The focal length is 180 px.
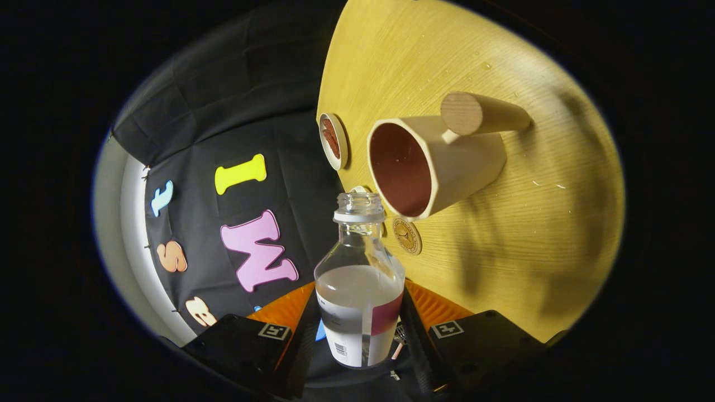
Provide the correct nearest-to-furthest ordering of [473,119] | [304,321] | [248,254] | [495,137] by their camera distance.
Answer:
[473,119] < [304,321] < [495,137] < [248,254]

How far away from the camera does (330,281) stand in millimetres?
102

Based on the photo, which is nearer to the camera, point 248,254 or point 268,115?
point 248,254

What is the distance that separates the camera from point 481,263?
207mm

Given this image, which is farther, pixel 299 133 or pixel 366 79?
pixel 299 133

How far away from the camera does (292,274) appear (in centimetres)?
65.7

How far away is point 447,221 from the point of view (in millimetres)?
255

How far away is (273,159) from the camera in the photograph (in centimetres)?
77.4

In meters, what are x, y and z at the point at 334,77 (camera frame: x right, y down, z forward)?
(-0.075, -0.403, 0.367)

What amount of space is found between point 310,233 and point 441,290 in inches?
21.83

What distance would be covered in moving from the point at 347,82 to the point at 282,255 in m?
0.715

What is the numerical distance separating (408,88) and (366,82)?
124 mm

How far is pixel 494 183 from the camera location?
0.162m

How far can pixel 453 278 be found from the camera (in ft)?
0.889

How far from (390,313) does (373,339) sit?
33 mm

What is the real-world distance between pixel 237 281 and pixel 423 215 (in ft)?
2.723

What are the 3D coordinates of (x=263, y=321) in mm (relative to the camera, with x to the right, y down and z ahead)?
(-58, 76, 75)

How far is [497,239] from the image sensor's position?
17.6 centimetres

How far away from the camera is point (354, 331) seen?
0.315 feet

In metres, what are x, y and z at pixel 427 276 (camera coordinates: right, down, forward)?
(0.137, 0.167, 0.349)

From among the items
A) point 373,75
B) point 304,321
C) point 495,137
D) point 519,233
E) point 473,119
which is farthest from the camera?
point 373,75

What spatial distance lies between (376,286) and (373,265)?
15 millimetres
